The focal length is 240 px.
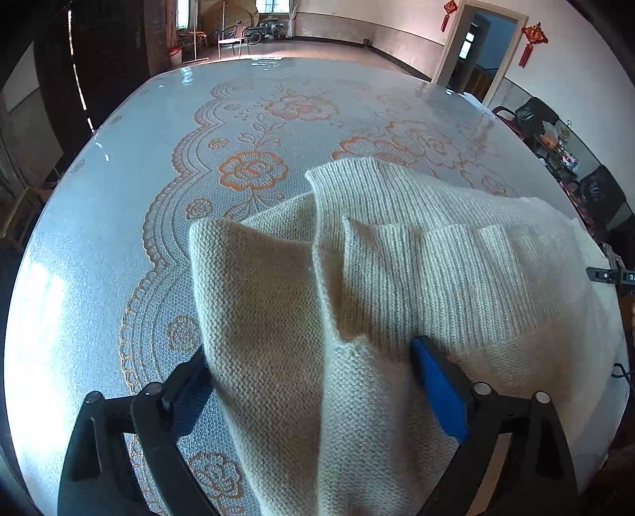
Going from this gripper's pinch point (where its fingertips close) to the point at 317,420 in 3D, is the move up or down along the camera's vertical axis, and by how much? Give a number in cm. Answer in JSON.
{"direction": "down", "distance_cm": 2.6}

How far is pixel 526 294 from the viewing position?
109 millimetres

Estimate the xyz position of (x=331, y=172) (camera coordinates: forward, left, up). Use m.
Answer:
(0.172, -0.010, 0.073)

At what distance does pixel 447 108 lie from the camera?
381mm

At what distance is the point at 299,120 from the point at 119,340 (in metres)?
0.274

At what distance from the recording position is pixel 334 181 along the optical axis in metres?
0.167

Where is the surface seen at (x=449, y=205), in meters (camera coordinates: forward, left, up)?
(0.158, -0.098, 0.048)

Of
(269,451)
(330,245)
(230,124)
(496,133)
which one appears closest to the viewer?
(269,451)

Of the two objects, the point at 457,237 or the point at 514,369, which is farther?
the point at 457,237

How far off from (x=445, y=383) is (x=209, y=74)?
0.568 metres

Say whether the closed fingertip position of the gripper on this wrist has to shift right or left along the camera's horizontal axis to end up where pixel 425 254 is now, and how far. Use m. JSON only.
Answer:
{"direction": "right", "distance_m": 0.061}

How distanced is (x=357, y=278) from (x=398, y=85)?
1.707ft

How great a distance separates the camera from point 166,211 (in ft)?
0.524

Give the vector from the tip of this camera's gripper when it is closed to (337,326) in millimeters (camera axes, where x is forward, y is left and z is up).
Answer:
(-27, -9, 10)

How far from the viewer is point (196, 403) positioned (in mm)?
77

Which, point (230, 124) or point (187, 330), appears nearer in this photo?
point (187, 330)

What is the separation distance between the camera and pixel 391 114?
0.962ft

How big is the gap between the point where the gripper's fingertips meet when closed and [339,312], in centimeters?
2.8

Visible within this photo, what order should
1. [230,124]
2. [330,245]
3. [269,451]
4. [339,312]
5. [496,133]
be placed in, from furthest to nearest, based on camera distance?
[496,133], [230,124], [330,245], [339,312], [269,451]

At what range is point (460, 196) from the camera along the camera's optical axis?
169mm

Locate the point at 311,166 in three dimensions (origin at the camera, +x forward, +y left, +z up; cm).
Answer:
(20.1, 0.6, 9.1)

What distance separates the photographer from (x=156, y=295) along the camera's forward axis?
5.03 inches

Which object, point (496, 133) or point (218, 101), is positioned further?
point (496, 133)

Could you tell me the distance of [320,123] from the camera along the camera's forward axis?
24.6 centimetres

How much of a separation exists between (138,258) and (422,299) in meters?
0.183

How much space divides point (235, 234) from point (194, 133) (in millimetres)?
202

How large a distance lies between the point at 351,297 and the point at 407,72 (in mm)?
5332
